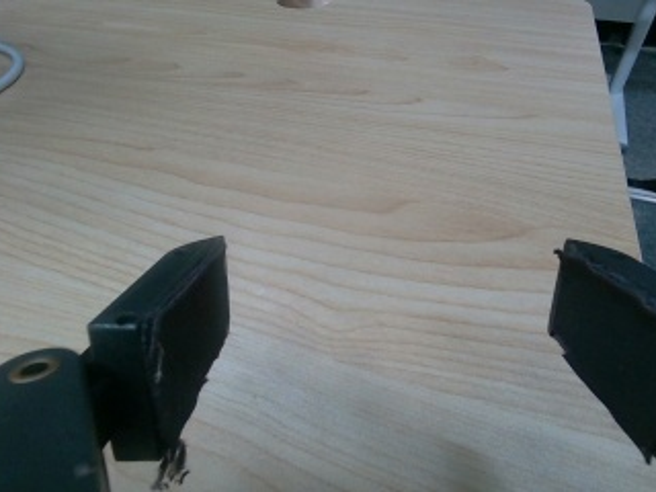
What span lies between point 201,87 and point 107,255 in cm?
14.7

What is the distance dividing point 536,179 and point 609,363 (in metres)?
0.143

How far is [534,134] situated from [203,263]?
0.679 ft

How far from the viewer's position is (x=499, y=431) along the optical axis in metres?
0.121

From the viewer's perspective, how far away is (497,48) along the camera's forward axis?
31.7 centimetres

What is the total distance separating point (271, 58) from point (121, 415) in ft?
0.954

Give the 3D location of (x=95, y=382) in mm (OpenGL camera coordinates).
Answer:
(-34, -20, -65)

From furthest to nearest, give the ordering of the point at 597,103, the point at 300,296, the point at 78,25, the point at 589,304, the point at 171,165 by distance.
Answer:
the point at 78,25
the point at 597,103
the point at 171,165
the point at 300,296
the point at 589,304

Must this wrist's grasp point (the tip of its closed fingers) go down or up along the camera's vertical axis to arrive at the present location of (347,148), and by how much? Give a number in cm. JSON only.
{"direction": "up", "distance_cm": 5.6}

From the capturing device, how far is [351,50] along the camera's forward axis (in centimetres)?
31.9

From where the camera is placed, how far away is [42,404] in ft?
0.180

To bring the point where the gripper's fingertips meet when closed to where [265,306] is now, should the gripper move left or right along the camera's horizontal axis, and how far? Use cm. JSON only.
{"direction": "left", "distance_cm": 3.5}

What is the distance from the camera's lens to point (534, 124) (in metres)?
0.239

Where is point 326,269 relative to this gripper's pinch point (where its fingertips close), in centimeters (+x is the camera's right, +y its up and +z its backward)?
(-1.4, -0.2, -5.5)

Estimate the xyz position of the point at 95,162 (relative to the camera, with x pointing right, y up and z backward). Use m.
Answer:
(-0.115, 0.041, -0.224)

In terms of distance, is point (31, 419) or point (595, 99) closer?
point (31, 419)

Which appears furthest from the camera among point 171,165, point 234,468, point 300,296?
point 171,165

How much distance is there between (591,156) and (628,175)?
1.186 metres

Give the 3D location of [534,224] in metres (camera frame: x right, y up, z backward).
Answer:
(0.085, 0.009, -0.180)

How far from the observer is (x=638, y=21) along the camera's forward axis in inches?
52.02

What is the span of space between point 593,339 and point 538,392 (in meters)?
0.054

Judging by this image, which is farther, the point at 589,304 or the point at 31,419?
the point at 589,304

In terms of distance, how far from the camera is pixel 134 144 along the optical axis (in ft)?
0.769

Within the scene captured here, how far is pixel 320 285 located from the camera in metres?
0.161

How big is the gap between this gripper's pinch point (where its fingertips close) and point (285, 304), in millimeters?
54

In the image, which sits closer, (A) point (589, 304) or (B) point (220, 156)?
(A) point (589, 304)

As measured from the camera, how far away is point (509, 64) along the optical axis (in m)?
0.296
